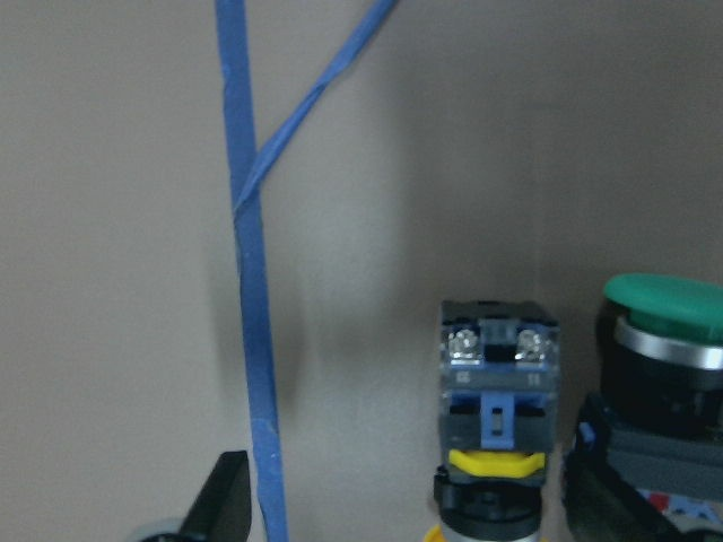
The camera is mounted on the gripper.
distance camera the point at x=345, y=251 17.2 cm
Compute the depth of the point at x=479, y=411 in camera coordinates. 13.6 cm
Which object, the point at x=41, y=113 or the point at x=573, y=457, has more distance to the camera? the point at x=41, y=113
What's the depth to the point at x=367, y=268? 17.2 cm
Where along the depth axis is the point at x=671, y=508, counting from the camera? 13.6 cm
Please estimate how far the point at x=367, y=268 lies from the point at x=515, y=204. 5.1 cm
